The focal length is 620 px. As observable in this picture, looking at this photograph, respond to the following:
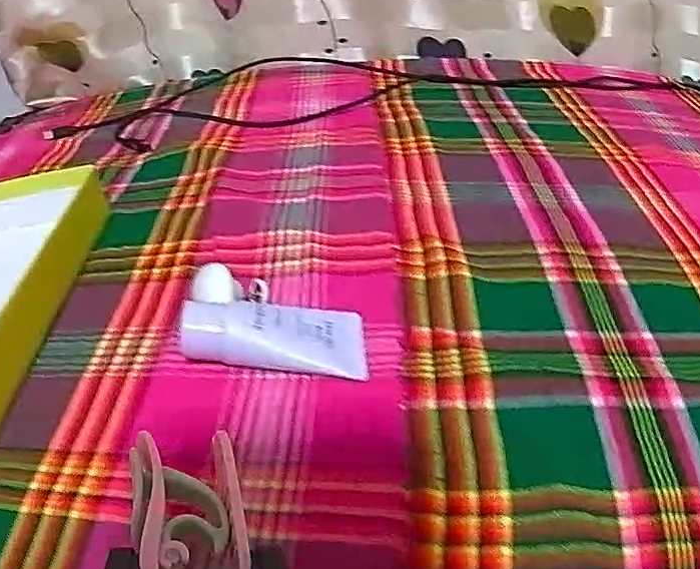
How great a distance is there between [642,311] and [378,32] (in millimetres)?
407

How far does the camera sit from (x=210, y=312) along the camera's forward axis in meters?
0.222

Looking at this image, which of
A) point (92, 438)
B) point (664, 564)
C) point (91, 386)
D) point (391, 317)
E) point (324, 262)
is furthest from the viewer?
point (324, 262)

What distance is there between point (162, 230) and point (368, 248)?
4.41 inches

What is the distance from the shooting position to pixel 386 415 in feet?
0.676

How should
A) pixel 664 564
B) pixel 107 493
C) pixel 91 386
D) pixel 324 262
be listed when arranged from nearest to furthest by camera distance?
pixel 664 564 → pixel 107 493 → pixel 91 386 → pixel 324 262

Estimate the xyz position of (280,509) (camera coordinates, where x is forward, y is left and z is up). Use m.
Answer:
(0.176, 0.020, -0.068)

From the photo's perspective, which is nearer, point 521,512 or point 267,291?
point 521,512

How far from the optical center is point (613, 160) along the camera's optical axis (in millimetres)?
369

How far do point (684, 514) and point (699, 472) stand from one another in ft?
0.065

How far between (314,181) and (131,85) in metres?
0.342

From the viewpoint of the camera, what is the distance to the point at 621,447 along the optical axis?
7.49 inches

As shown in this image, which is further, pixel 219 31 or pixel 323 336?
pixel 219 31

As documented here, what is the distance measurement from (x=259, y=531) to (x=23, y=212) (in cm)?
26.4

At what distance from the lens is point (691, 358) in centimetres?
22.3

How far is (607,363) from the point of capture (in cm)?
22.2

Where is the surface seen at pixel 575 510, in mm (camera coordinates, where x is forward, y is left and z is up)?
(171, -72, -64)

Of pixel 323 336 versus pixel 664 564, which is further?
pixel 323 336

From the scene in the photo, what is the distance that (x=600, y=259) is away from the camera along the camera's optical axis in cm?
27.9

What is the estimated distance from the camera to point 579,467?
0.185 meters

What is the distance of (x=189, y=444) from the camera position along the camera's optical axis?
0.654 feet

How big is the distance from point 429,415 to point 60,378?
0.148 meters

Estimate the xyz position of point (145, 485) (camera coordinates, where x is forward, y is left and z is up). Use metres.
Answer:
(0.116, 0.041, -0.041)
